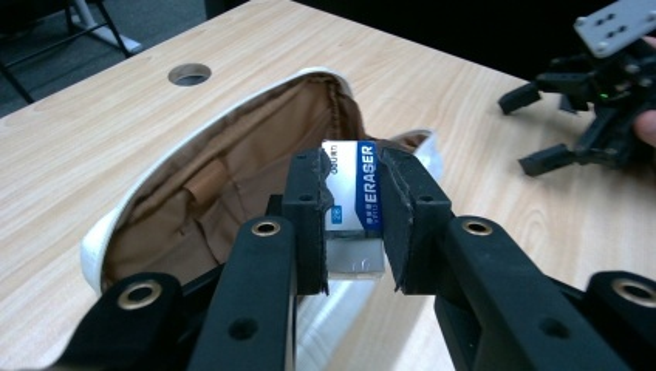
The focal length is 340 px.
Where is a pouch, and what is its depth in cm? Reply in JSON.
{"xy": [167, 231], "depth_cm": 18.0}
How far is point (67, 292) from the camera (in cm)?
22.8
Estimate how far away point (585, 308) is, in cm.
6.4
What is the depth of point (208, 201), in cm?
19.1
